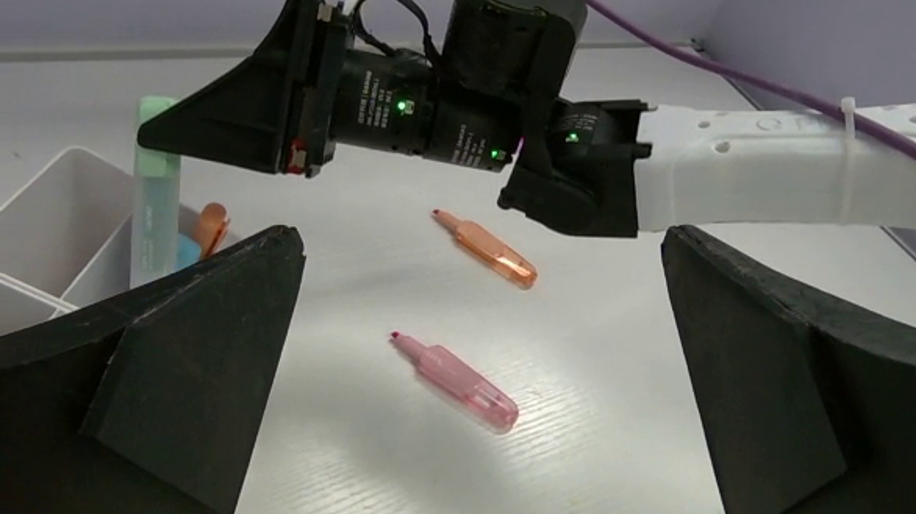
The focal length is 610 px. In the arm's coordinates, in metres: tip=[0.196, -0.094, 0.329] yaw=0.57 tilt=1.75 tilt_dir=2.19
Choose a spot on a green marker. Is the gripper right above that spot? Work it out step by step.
Green marker: pixel (152, 196)
Where the gripper would land: below the image
Error right in the image ≈ -0.150 m
Error up in the image ≈ 0.139 m
Image right, in the arm's axes = (cos(yaw), sin(yaw)) = (cos(0.57), sin(0.57)) = (0.842, 0.540)
Image up, in the arm's axes = (-sin(yaw), cos(yaw)) = (-0.540, 0.842)
Move = error right × image right + error up × image up = -0.150 × (0.842, 0.540) + 0.139 × (-0.540, 0.842) = (-0.201, 0.036) m
Target = tip + move = (0.196, -0.094) + (-0.201, 0.036) = (-0.005, -0.058) m
Length of the move = √((-0.201)² + 0.036²) = 0.204 m
Lined up (within 0.02 m)? 0.204 ≥ 0.02, so no
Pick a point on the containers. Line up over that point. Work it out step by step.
Containers: pixel (60, 205)
Where the gripper would land: below the image
Error right in the image ≈ -0.219 m
Error up in the image ≈ 0.163 m
Image right, in the arm's axes = (cos(yaw), sin(yaw)) = (cos(0.57), sin(0.57)) = (0.842, 0.540)
Image up, in the arm's axes = (-sin(yaw), cos(yaw)) = (-0.540, 0.842)
Move = error right × image right + error up × image up = -0.219 × (0.842, 0.540) + 0.163 × (-0.540, 0.842) = (-0.272, 0.019) m
Target = tip + move = (0.196, -0.094) + (-0.272, 0.019) = (-0.076, -0.075) m
Length of the move = √((-0.272)² + 0.019²) = 0.273 m
Already lined up (within 0.02 m)? 0.273 ≥ 0.02, so no
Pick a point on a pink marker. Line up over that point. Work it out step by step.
Pink marker: pixel (457, 383)
Where the gripper would land: below the image
Error right in the image ≈ 0.052 m
Error up in the image ≈ 0.144 m
Image right, in the arm's axes = (cos(yaw), sin(yaw)) = (cos(0.57), sin(0.57)) = (0.842, 0.540)
Image up, in the arm's axes = (-sin(yaw), cos(yaw)) = (-0.540, 0.842)
Move = error right × image right + error up × image up = 0.052 × (0.842, 0.540) + 0.144 × (-0.540, 0.842) = (-0.034, 0.149) m
Target = tip + move = (0.196, -0.094) + (-0.034, 0.149) = (0.162, 0.055) m
Length of the move = √((-0.034)² + 0.149²) = 0.153 m
Already lined up (within 0.02 m)? 0.153 ≥ 0.02, so no
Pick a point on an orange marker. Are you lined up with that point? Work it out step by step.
Orange marker: pixel (488, 252)
Where the gripper would land: below the image
Error right in the image ≈ 0.072 m
Error up in the image ≈ 0.279 m
Image right, in the arm's axes = (cos(yaw), sin(yaw)) = (cos(0.57), sin(0.57)) = (0.842, 0.540)
Image up, in the arm's axes = (-sin(yaw), cos(yaw)) = (-0.540, 0.842)
Move = error right × image right + error up × image up = 0.072 × (0.842, 0.540) + 0.279 × (-0.540, 0.842) = (-0.090, 0.274) m
Target = tip + move = (0.196, -0.094) + (-0.090, 0.274) = (0.106, 0.180) m
Length of the move = √((-0.090)² + 0.274²) = 0.288 m
Lined up (within 0.02 m)? 0.288 ≥ 0.02, so no
